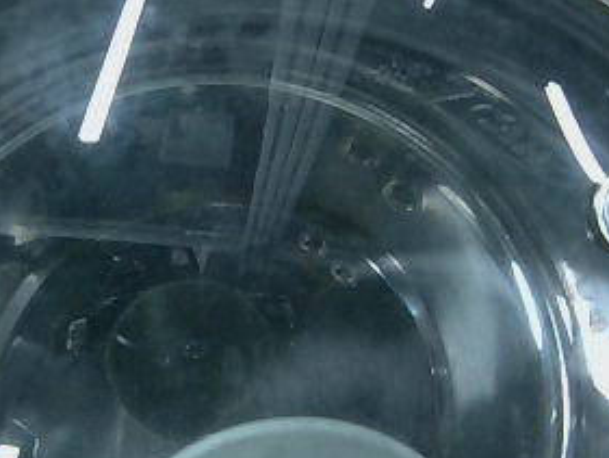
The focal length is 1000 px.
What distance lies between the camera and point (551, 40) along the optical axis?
0.651ft

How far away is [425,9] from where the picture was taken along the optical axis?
7.91 inches

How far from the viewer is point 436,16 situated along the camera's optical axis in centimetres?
20.2

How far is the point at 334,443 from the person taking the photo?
0.521 ft

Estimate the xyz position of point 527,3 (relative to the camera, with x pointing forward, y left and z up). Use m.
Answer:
(0.195, -0.043, 0.043)

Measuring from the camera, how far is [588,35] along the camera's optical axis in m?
0.197

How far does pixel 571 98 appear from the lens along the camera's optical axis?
0.205 m

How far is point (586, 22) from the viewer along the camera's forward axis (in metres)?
0.196

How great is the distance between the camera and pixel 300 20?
204 millimetres

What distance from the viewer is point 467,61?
208 mm

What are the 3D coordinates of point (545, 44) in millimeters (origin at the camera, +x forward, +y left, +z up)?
(200, -47, 36)

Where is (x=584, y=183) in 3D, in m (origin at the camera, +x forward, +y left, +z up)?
(0.216, -0.059, 0.010)
